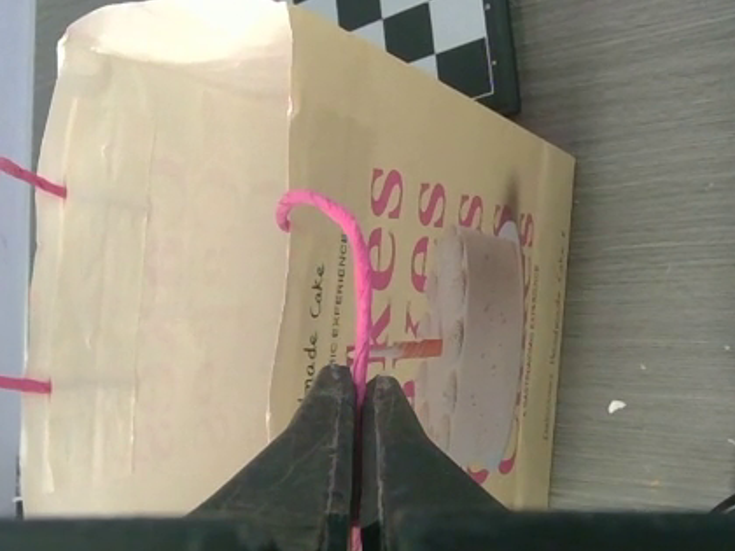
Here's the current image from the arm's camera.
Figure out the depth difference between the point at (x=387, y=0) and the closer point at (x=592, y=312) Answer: Roughly 0.069 m
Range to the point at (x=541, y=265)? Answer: Roughly 0.402 m
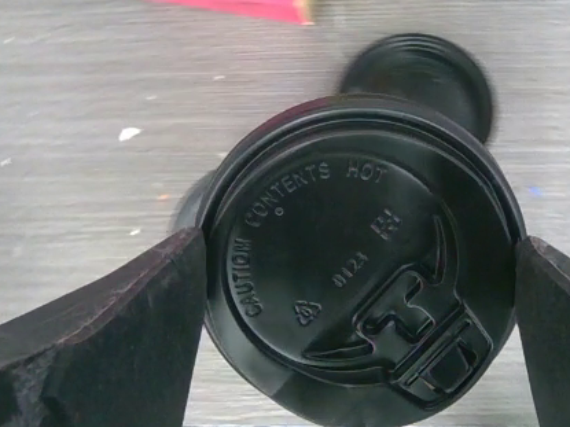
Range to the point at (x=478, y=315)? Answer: Roughly 0.147 m
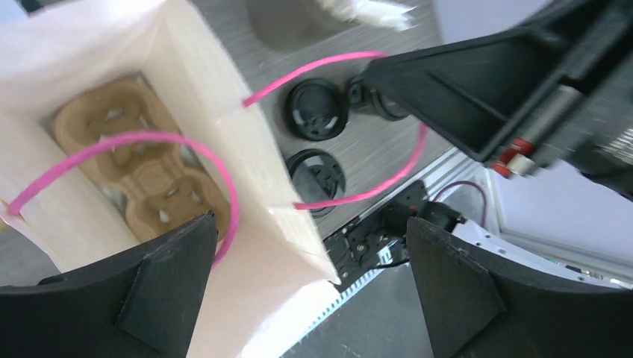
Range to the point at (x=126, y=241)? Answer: Roughly 0.363 m
